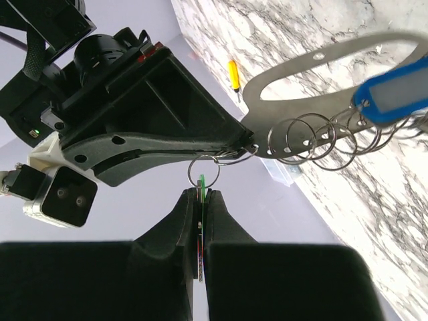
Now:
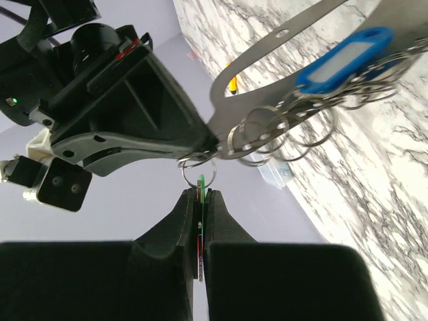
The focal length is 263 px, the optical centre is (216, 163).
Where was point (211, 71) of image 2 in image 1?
[213, 70]
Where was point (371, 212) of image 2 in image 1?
[384, 206]
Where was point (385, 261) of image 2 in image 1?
[401, 255]
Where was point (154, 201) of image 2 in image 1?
[162, 204]
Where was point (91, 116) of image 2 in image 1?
moved
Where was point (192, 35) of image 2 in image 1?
[192, 35]
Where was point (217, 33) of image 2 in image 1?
[217, 32]
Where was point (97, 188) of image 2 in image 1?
[104, 193]
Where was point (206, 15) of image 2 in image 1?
[206, 14]
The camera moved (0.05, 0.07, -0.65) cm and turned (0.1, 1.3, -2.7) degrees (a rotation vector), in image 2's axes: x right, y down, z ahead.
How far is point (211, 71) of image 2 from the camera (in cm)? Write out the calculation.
Same point in image 1: (213, 70)
Lens distortion: small
With the camera's turn undone = (213, 70) rotated by (-0.1, -1.3, 2.7) degrees = (211, 70)
Parallax in y = 70 − 71 = -1 px, too small to triangulate
Depth by eye ≈ 82.3 cm
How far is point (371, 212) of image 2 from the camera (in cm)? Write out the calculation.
Same point in image 1: (384, 206)
Lens distortion: small
With the camera's turn undone = (384, 206) rotated by (-0.1, -1.3, 2.7) degrees = (374, 213)
Parallax in x = 374 − 371 = 3 px, too small to triangulate
Depth by eye ≈ 40.0 cm
